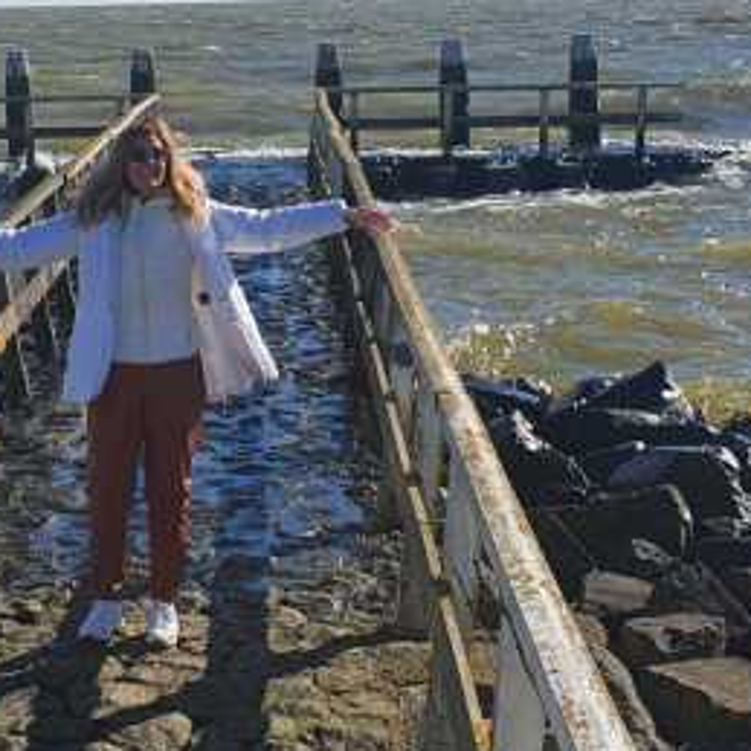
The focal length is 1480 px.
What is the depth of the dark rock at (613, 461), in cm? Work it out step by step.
Endpoints: (589, 481), (649, 444)
True size ≈ 39.2 cm
Size in the image = √((649 − 589)² + (481 − 444)²) = 70 px
Distance = focal length × true size / size in the image = 1480 × 39.2 / 70 = 828.8 cm
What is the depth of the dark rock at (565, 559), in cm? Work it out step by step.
Endpoints: (543, 508), (579, 597)
True size ≈ 41.0 cm
Size in the image = √((579 − 543)² + (597 − 508)²) = 96 px
Distance = focal length × true size / size in the image = 1480 × 41.0 / 96 = 632.1 cm
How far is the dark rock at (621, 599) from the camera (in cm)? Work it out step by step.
Endpoints: (579, 595), (653, 595)
True size ≈ 28.0 cm
Size in the image = 653 − 579 = 74 px
Distance = focal length × true size / size in the image = 1480 × 28.0 / 74 = 560.0 cm
